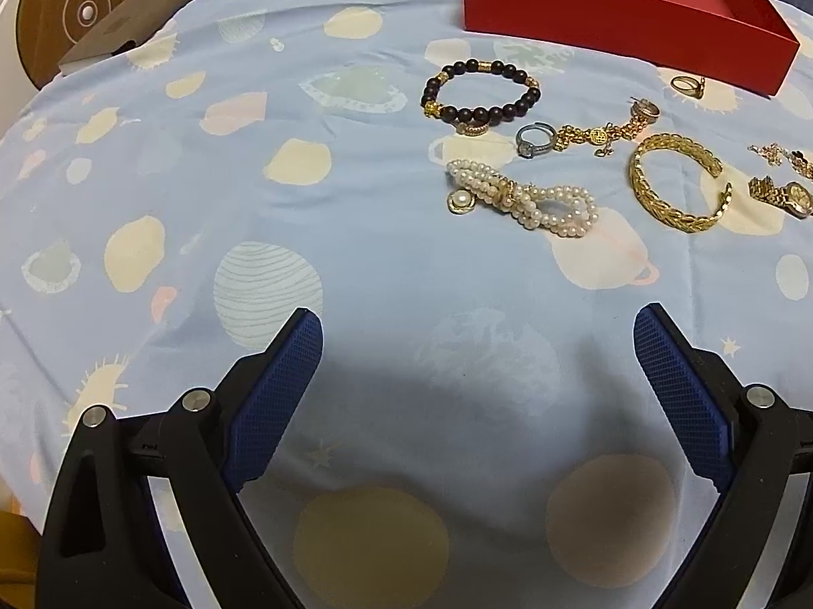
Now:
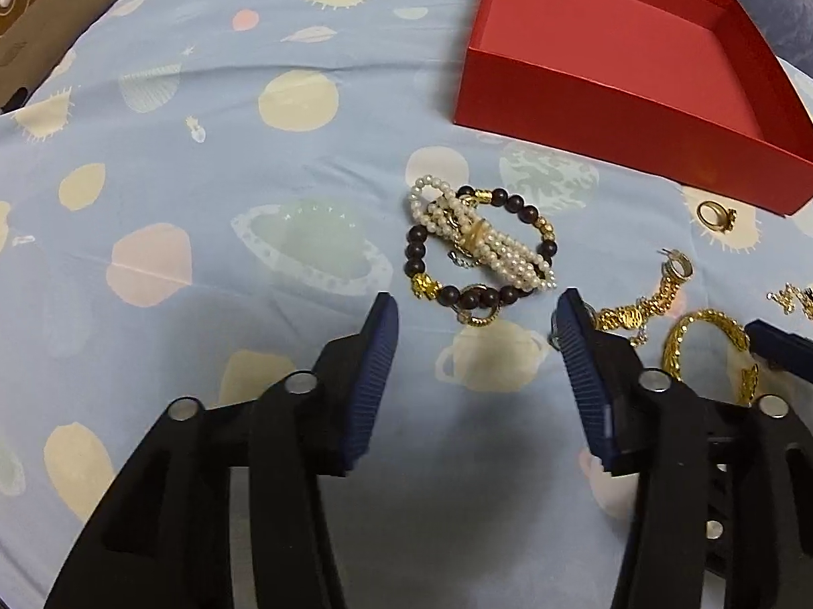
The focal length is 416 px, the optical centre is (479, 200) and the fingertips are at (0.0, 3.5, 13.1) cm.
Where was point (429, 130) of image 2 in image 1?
[446, 34]
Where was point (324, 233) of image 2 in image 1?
[362, 83]
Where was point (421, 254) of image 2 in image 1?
[434, 93]
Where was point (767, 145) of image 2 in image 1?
[729, 20]
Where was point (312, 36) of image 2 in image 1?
out of view
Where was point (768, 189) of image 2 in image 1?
[742, 67]
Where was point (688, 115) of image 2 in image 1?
out of view
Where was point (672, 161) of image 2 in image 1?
[641, 42]
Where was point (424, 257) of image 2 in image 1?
[436, 95]
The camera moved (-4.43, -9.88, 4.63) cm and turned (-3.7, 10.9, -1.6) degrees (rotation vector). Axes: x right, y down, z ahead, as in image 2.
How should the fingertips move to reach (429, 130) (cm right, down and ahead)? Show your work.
Same point in image 1: (446, 34)
Lens distortion: too large to triangulate
Depth: about 20.8 cm
Right of the camera = (x - centre x) * depth / focal length = (429 - 479) * 20.8 / 416 = -2.5 cm
Down from the camera = (y - centre y) * depth / focal length = (130 - 200) * 20.8 / 416 = -3.5 cm
From the fingertips = (right, down, depth) - fingertips = (-2.5, -3.5, 20.8) - (0.0, 3.5, 13.1) = (-2.5, -7.0, 7.7) cm
If I closed now, would that point be between the fingertips? no
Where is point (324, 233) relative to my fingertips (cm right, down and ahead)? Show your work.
Same point in image 1: (362, 83)
Lens distortion: small
Corrected for the turn = (362, 83) rotated by (3.7, -10.9, 1.6) degrees = (271, 38)
Shift in y = 38 - 233 = -195 px
Pixels from centre = 38 - 200 = -162 px
Depth = (focal length * move down - pixels from centre * move ahead) / shift = (416 * (-9.88) - (-162) * 4.63) / (-195) = (-4110.08 - (-750.06)) / (-195) = -3360.02 / (-195) = 17.2 cm
Right of the camera: about -6.8 cm
Down from the camera: about 1.4 cm
From the fingertips = (right, down, depth) - fingertips = (-6.8, 1.4, 17.2) - (0.0, 3.5, 13.1) = (-6.8, -2.1, 4.1) cm
If I closed now, would that point be between the fingertips? no
